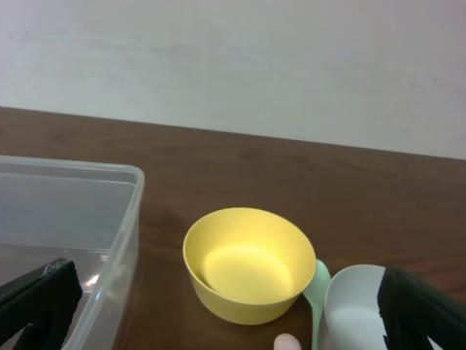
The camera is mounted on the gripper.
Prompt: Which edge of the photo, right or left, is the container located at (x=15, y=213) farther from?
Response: right

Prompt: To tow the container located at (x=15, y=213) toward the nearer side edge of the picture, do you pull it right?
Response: no

